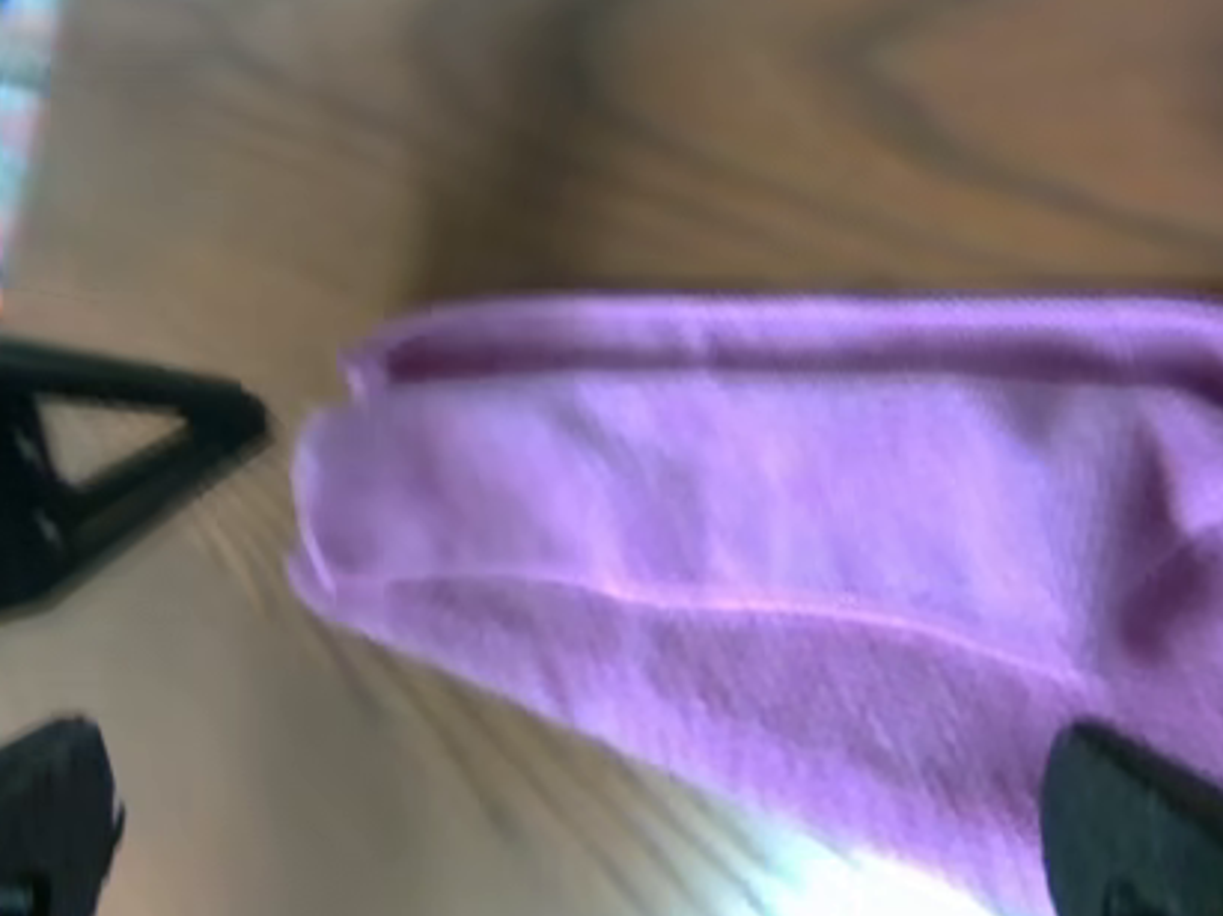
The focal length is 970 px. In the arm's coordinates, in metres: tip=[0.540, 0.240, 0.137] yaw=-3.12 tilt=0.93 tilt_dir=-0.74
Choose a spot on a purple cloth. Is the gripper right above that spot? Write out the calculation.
Purple cloth: pixel (822, 536)
Spot straight below the gripper: (1037, 694)
Gap right in the image ≈ -0.043 m
Gap up in the image ≈ 0.033 m
Image right, in the arm's axes = (cos(yaw), sin(yaw)) = (cos(-3.12), sin(-3.12)) = (-1.000, -0.022)
Image up, in the arm's axes = (-sin(yaw), cos(yaw)) = (0.022, -1.000)
Move = gap right × image right + gap up × image up = -0.043 × (-1.000, -0.022) + 0.033 × (0.022, -1.000) = (0.044, -0.032) m
Target = tip + move = (0.540, 0.240) + (0.044, -0.032) = (0.584, 0.208) m
Distance to move = √(0.044² + (-0.032)²) = 0.054 m
Lined up (within 0.02 m)? 0.054 ≥ 0.02, so no
